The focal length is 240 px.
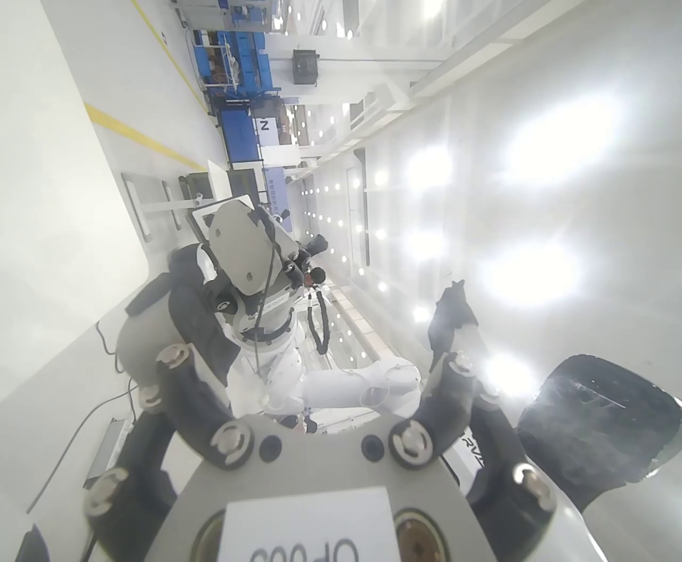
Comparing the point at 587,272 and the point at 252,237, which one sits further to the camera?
the point at 587,272

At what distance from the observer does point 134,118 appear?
201.6cm

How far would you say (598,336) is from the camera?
297.4 centimetres

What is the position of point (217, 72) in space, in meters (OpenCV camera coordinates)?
(-2.177, -4.068, 4.663)

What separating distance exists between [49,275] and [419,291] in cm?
550.3

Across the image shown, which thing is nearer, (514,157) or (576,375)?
(576,375)

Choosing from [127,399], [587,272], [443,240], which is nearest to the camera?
[127,399]

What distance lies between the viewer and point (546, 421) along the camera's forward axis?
1.418ft

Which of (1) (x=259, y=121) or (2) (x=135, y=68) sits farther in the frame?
(1) (x=259, y=121)

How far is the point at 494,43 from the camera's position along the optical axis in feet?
11.83

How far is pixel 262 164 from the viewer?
5906 mm

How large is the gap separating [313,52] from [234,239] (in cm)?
611.6

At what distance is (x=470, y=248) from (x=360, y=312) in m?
3.58

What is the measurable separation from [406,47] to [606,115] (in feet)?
12.19

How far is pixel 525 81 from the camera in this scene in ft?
11.31

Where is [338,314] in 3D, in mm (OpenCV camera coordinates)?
(299, 1058, 7026)

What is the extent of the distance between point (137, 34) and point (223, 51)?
9.216 ft

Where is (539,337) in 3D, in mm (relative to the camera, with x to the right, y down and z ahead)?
(3082, 853, 3463)

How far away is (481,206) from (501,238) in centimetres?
65.5

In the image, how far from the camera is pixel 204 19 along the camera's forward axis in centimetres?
398.6

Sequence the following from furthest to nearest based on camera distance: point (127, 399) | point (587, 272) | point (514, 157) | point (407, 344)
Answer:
point (407, 344), point (514, 157), point (587, 272), point (127, 399)

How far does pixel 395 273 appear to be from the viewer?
585.7 cm

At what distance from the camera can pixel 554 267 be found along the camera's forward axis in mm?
3291
